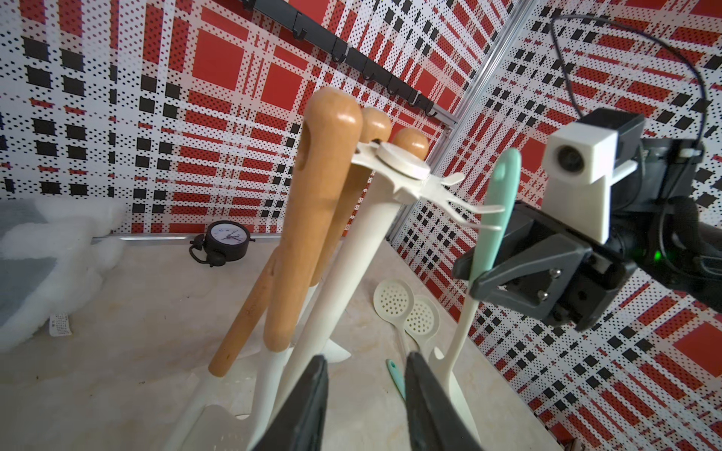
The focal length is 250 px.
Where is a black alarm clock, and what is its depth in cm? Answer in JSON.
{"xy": [224, 240], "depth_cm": 54.4}
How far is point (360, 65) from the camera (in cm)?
52.4
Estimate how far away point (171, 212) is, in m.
0.551
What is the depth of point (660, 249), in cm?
23.5
